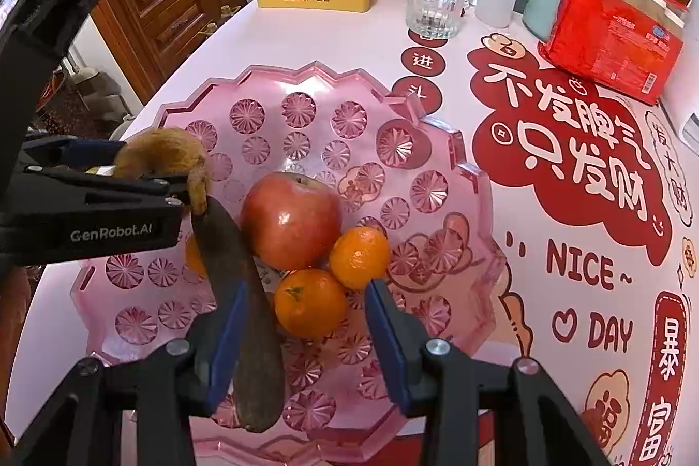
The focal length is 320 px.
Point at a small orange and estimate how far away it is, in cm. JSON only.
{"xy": [309, 301], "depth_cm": 17.9}
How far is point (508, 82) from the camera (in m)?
0.312
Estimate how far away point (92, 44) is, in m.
0.884
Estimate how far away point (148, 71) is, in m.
1.017
